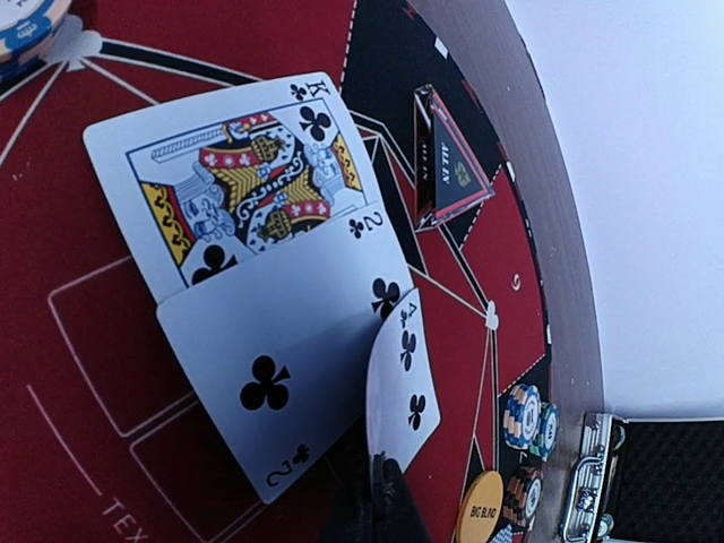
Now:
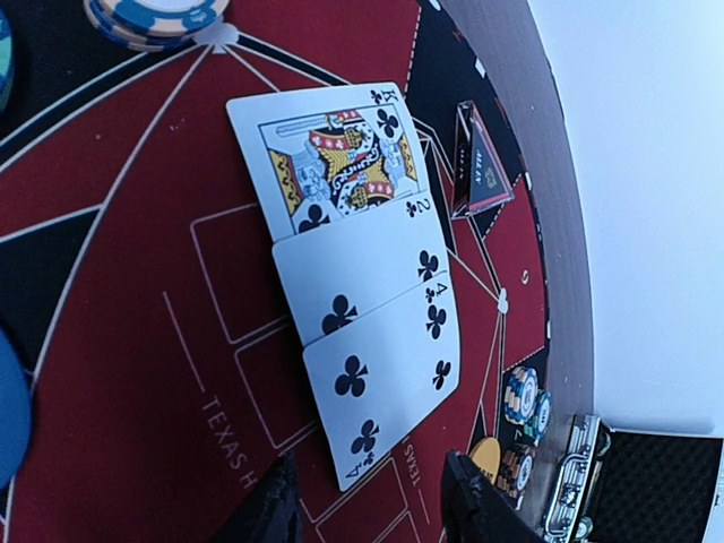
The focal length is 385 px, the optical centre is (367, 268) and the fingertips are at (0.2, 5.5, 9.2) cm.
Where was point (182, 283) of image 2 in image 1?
[48, 372]
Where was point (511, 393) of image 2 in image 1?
[510, 417]
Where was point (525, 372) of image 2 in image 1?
[525, 392]
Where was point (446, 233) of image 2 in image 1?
[407, 250]
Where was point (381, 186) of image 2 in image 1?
[311, 205]
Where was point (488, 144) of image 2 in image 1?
[456, 134]
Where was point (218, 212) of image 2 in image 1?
[82, 275]
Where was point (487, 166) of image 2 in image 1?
[456, 161]
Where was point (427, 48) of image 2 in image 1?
[369, 28]
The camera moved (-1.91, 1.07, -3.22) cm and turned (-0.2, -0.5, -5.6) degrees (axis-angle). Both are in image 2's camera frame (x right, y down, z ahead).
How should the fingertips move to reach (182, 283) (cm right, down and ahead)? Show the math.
In image 1: (48, 372)
Lens distortion: too large to triangulate
Estimated depth: about 9.0 cm
Right of the camera: about -4.7 cm
Down from the camera: about 0.4 cm
From the fingertips = (right, down, depth) - fingertips = (-4.7, 0.4, 9.0) - (0.2, 5.5, 9.2) = (-4.9, -5.1, -0.2) cm
Would the fingertips close on that exact spot? no
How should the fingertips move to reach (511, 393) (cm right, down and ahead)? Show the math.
In image 1: (510, 417)
Lens distortion: too large to triangulate
Estimated depth: about 22.9 cm
Right of the camera: about 9.4 cm
Down from the camera: about 8.1 cm
From the fingertips = (right, down, depth) - fingertips = (9.4, 8.1, 22.9) - (0.2, 5.5, 9.2) = (9.2, 2.6, 13.7) cm
Would the fingertips close on that exact spot? no
